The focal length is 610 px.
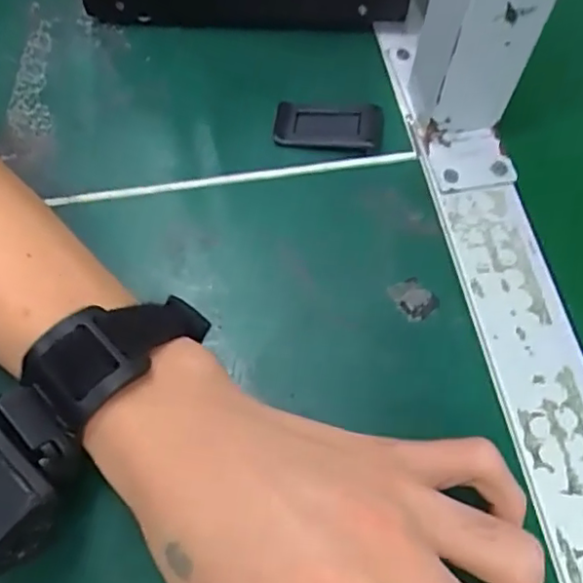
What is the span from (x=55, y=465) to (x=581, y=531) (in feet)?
0.641

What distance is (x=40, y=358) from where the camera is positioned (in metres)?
0.210

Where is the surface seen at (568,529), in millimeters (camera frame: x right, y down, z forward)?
(105, 90, 235)

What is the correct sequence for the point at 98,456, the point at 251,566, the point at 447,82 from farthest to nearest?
the point at 447,82, the point at 98,456, the point at 251,566

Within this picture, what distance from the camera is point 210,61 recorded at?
0.343 m

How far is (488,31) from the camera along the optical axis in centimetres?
25.9

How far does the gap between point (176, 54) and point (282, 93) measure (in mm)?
66

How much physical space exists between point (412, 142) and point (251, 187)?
86 millimetres

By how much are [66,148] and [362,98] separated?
15.8 cm

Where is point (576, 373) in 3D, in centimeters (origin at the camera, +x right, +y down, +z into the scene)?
(12.1, 3.5, 26.6)

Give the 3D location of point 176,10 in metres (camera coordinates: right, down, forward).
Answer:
(-0.065, -0.159, 0.343)

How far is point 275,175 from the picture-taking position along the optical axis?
308 millimetres

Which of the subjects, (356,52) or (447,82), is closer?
(447,82)

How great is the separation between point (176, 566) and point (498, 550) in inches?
3.89

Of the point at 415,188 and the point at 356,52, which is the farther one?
the point at 356,52

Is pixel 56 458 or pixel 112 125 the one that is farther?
pixel 112 125

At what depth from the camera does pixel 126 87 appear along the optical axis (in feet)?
1.086

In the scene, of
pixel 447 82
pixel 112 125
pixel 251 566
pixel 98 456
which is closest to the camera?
pixel 251 566

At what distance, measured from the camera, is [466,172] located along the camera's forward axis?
0.309 meters

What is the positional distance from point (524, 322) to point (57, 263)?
20.0 cm

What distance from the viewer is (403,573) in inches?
6.86

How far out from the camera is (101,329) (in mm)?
215

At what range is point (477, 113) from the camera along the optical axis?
0.308 metres
